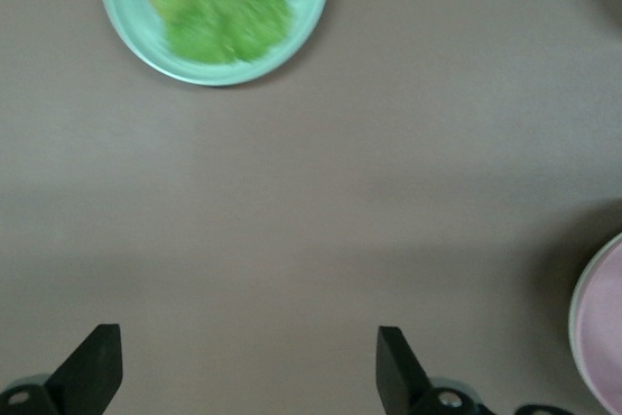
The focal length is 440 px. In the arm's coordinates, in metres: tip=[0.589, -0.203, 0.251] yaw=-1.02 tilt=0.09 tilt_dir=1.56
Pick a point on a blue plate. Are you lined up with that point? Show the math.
Blue plate: at (133, 17)
Going straight down, the gripper lands at: (285, 243)
Error right in the image ≈ -0.131 m
Error up in the image ≈ 0.207 m
Image right, in the arm's axes = (cos(yaw), sin(yaw)) = (cos(-1.02), sin(-1.02)) = (0.523, -0.852)
Image up, in the arm's axes = (-sin(yaw), cos(yaw)) = (0.852, 0.523)
Move = error right × image right + error up × image up = -0.131 × (0.523, -0.852) + 0.207 × (0.852, 0.523) = (0.108, 0.220) m
Goal = tip + move = (0.589, -0.203) + (0.108, 0.220) = (0.697, 0.017) m
Distance to move = √(0.108² + 0.220²) = 0.245 m
Lined up (within 0.02 m)? 0.245 ≥ 0.02, so no
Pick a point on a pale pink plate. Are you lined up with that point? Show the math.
Pale pink plate: at (600, 316)
Going straight down, the gripper lands at: (285, 243)
Error right in the image ≈ 0.270 m
Error up in the image ≈ -0.061 m
Image right, in the arm's axes = (cos(yaw), sin(yaw)) = (cos(-1.02), sin(-1.02)) = (0.523, -0.852)
Image up, in the arm's axes = (-sin(yaw), cos(yaw)) = (0.852, 0.523)
Move = error right × image right + error up × image up = 0.270 × (0.523, -0.852) + (-0.061) × (0.852, 0.523) = (0.089, -0.262) m
Goal = tip + move = (0.589, -0.203) + (0.089, -0.262) = (0.678, -0.465) m
Distance to move = √(0.089² + (-0.262)²) = 0.277 m
Lined up (within 0.02 m)? 0.277 ≥ 0.02, so no
